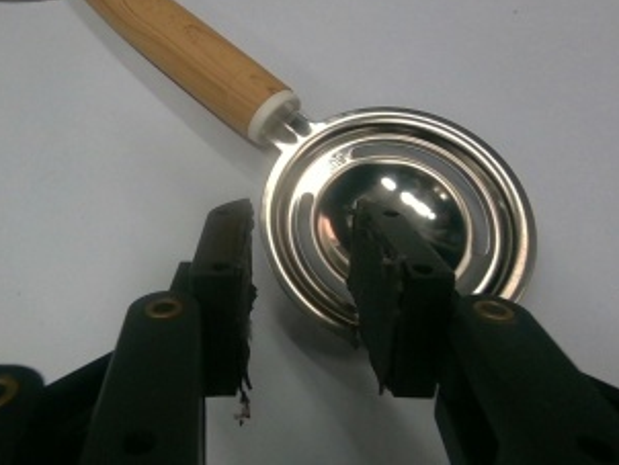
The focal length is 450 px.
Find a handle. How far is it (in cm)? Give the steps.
Location: (224, 78)
Opposite edges: (160, 68), (198, 19)
Apparent size = √((198 - 160)² + (68 - 19)²) = 62 px
Real size ≈ 2.0 cm
Depth = focal length × real size / apparent size = 450 × 2.0 / 62 = 14.5 cm
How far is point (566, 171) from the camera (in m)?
0.142
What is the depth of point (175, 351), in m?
0.061
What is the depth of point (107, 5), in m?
0.160
